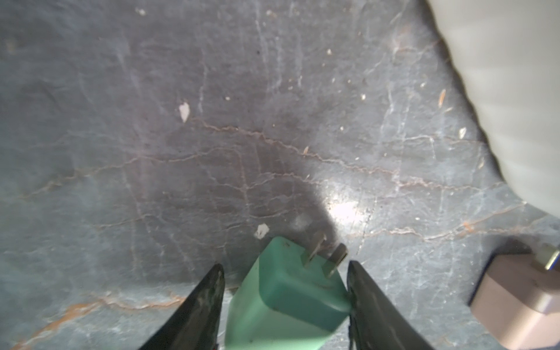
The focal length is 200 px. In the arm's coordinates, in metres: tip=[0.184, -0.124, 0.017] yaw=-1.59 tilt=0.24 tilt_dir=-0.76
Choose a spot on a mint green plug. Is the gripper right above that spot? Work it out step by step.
Mint green plug: pixel (288, 300)
Where the gripper would land: (281, 282)
Offset right in the image ≈ -0.001 m
Offset up in the image ≈ 0.011 m (as if seen from straight overhead; perspective puts the point's pixel below the landing spot)
Image right, in the arm's axes = (cos(yaw), sin(yaw)) = (cos(-1.59), sin(-1.59)) = (-0.019, -1.000)
Image up, in the arm's axes = (-sin(yaw), cos(yaw)) = (1.000, -0.019)
Move = offset right × image right + offset up × image up = -0.001 × (-0.019, -1.000) + 0.011 × (1.000, -0.019) = (0.011, 0.001) m
New position = tip + move = (0.184, -0.124) + (0.011, 0.001) = (0.195, -0.123) m
Distance to move = √(0.011² + 0.001²) = 0.011 m
Lined up (within 0.02 m)? 0.011 < 0.02, so yes
